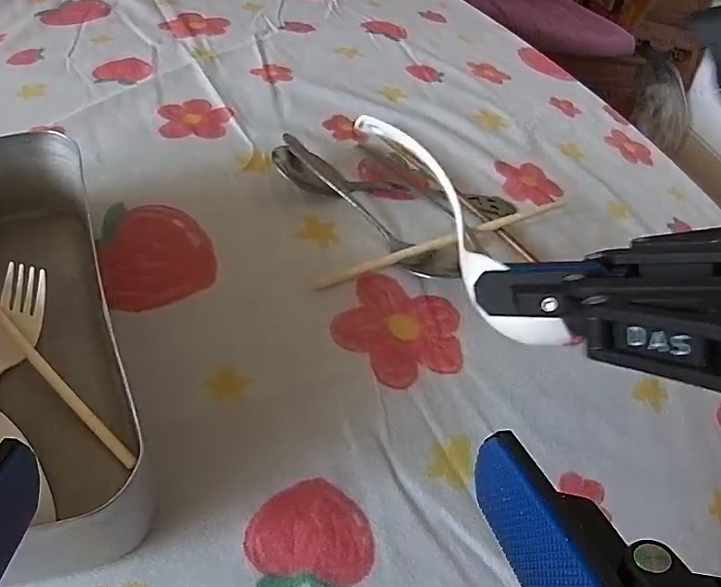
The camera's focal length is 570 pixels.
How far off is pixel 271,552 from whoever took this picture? 19.7 centimeters
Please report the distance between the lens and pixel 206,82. 41.1 centimeters
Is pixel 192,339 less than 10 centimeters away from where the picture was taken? no
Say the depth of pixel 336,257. 30.8 centimeters
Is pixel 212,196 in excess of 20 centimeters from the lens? yes
